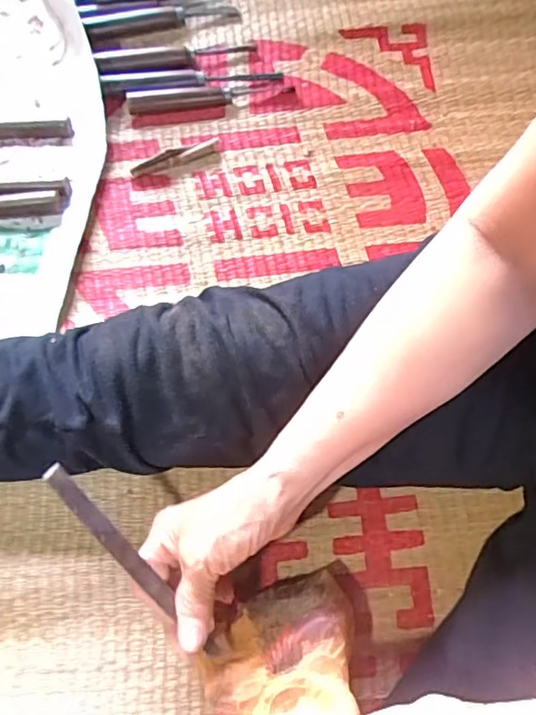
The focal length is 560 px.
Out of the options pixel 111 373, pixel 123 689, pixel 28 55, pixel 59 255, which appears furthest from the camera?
pixel 28 55

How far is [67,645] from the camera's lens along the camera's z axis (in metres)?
0.425

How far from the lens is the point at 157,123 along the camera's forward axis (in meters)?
0.544

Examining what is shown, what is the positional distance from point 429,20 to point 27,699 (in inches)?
28.23

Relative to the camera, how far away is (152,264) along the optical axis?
51.0cm

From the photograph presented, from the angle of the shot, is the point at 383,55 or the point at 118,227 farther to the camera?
the point at 383,55

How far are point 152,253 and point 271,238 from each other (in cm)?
11.2

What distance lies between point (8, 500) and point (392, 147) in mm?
475

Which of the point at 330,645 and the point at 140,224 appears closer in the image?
the point at 330,645

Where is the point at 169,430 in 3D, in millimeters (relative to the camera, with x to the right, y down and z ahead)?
(-67, 49, 379)

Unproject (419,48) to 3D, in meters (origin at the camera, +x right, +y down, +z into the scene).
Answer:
(0.157, -0.323, 0.582)

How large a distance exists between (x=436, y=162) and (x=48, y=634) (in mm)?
533

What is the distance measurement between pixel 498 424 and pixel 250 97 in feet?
1.285

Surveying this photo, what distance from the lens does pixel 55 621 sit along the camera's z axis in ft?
1.399

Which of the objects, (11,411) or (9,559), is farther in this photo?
(9,559)

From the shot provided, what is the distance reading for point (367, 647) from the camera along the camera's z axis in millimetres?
435

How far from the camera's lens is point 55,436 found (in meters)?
0.387

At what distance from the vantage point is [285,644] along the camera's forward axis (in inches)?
14.70

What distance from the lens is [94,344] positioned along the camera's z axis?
37.9 centimetres

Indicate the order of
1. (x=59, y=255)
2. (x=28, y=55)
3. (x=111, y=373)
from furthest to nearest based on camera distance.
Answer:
(x=28, y=55), (x=59, y=255), (x=111, y=373)

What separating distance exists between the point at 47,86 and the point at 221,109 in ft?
0.575

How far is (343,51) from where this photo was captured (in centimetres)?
57.9

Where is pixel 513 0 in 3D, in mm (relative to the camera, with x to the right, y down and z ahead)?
(259, -378, 592)
